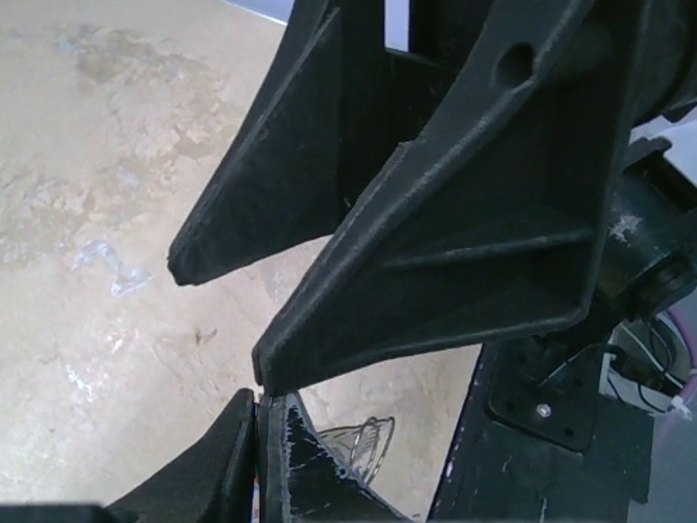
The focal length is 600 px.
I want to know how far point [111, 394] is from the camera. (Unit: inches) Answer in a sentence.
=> That's 14 in.
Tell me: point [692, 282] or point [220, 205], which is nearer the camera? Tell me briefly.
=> Looks like point [220, 205].
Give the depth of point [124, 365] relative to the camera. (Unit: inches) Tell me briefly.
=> 15 in from the camera.
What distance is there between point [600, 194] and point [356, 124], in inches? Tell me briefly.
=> Best guess: 3 in.
